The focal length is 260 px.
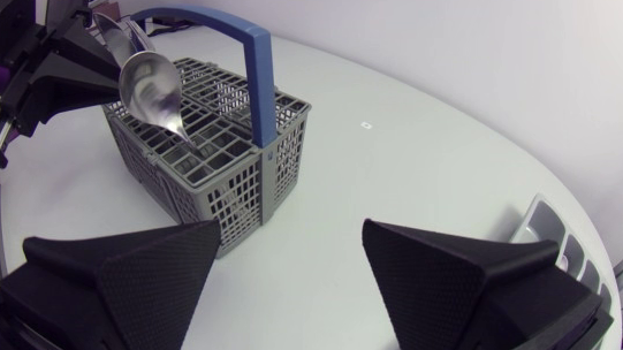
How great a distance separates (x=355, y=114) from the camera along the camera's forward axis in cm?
47.8

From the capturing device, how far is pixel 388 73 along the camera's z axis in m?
0.649

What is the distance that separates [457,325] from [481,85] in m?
0.651

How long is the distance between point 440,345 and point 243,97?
0.857 ft

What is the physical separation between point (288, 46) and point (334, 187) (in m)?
0.542

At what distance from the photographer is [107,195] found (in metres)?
0.279

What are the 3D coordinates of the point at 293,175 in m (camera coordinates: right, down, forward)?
(-0.021, 0.001, 0.306)

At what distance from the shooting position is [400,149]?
16.57 inches

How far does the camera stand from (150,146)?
7.50 inches

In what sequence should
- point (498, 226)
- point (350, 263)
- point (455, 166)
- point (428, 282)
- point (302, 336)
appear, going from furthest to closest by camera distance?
point (455, 166) → point (498, 226) → point (350, 263) → point (302, 336) → point (428, 282)

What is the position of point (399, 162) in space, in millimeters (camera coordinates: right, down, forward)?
(138, -18, 396)

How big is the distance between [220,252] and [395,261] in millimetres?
208

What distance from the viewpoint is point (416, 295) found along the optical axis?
69 mm

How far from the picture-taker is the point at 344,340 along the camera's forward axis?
0.211 m

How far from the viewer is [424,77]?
596 mm

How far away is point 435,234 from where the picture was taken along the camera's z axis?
0.075 metres

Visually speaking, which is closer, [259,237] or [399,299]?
[399,299]

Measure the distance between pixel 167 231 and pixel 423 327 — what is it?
0.081 m

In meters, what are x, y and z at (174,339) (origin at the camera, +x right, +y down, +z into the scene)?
(-0.040, 0.051, 0.060)

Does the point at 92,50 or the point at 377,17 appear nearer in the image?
the point at 92,50

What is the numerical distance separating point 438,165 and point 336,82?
0.295 m

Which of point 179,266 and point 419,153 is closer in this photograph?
point 179,266

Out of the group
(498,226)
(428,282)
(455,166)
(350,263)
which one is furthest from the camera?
(455,166)
